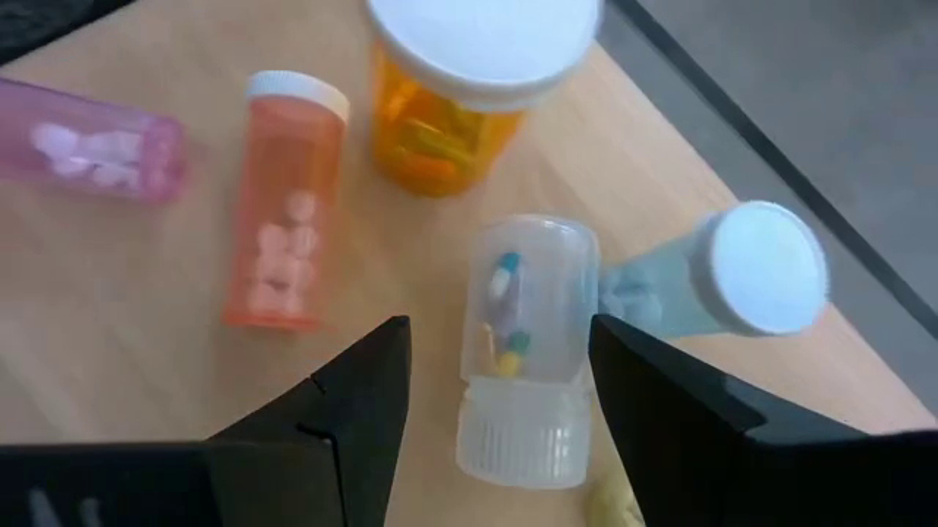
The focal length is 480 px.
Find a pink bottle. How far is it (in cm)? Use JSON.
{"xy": [95, 147], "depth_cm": 12.0}
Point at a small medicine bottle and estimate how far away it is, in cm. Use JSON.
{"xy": [298, 109], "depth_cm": 11.8}
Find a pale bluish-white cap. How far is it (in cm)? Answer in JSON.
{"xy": [487, 50], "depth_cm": 8.2}
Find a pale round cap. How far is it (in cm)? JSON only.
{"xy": [759, 278], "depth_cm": 9.0}
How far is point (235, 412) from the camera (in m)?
0.121
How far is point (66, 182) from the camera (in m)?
0.123
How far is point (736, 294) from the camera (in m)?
0.089
